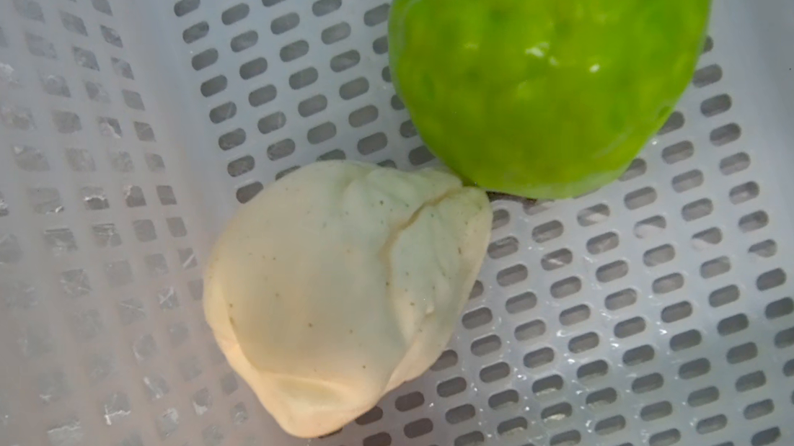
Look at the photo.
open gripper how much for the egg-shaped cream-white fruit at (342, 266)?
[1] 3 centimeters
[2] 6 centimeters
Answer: [2] 6 centimeters
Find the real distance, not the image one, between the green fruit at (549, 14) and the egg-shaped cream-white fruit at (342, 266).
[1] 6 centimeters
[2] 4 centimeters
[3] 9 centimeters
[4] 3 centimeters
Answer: [1] 6 centimeters
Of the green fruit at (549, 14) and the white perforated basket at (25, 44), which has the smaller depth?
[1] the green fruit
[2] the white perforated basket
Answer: [1] the green fruit
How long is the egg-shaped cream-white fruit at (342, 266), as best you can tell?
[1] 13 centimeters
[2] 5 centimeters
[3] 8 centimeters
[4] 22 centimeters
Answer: [3] 8 centimeters
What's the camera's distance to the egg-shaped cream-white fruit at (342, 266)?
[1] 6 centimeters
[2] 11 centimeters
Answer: [2] 11 centimeters
